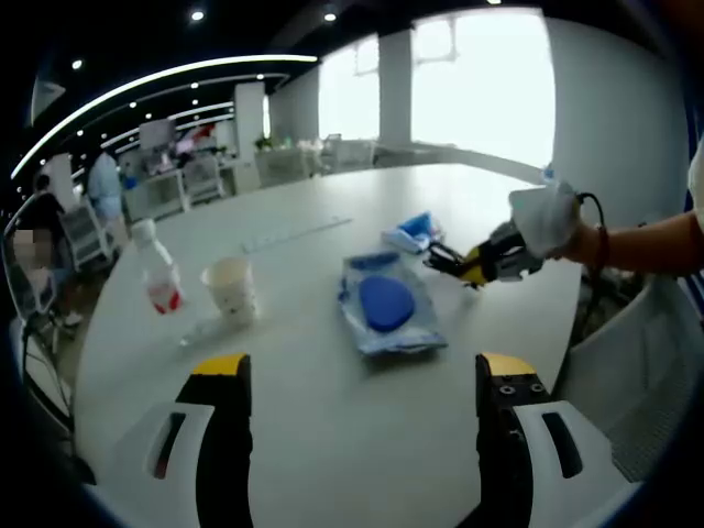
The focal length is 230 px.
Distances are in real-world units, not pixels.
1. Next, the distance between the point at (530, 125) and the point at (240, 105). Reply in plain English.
Taking depth into account, the point at (530, 125) and the point at (240, 105) are 545.2 cm apart.
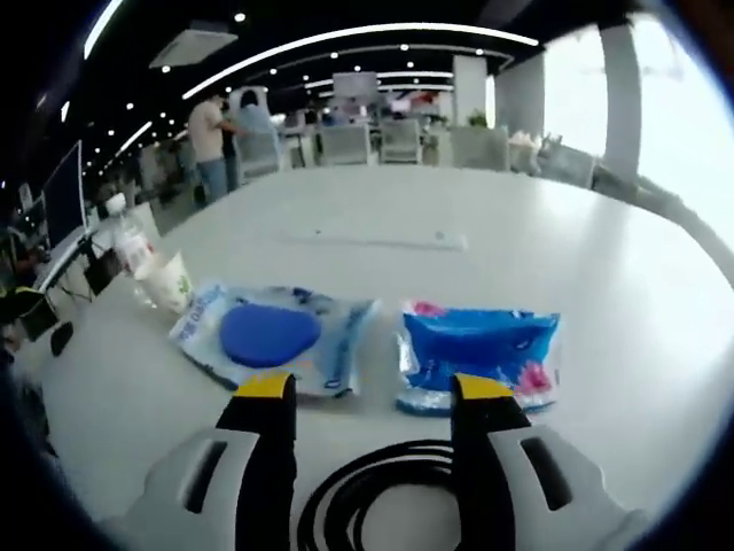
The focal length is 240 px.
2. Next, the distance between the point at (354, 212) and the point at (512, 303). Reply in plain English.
Taking depth into account, the point at (354, 212) and the point at (512, 303) are 32.9 cm apart.
